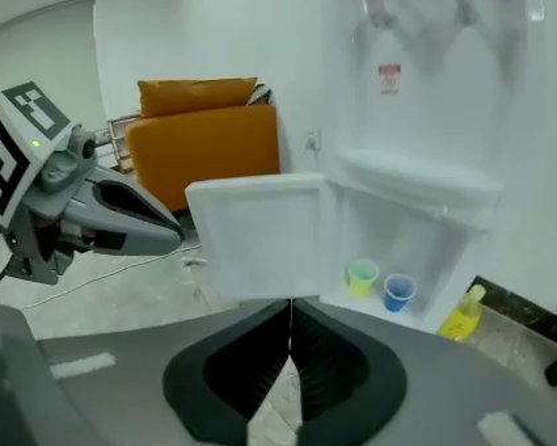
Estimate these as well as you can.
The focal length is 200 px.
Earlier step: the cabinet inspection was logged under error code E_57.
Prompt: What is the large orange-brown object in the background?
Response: A sofa or armchair

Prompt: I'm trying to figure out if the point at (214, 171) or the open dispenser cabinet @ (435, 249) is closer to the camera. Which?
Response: the open dispenser cabinet @ (435, 249)

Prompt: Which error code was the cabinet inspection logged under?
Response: The cabinet inspection was logged under error code E_57.

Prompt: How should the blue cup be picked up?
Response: Grip it gently by the sides, keeping it upright.

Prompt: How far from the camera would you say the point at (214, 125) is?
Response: roughly 29.5 in

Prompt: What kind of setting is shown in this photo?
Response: It is an indoor room with white walls and a pale floor.

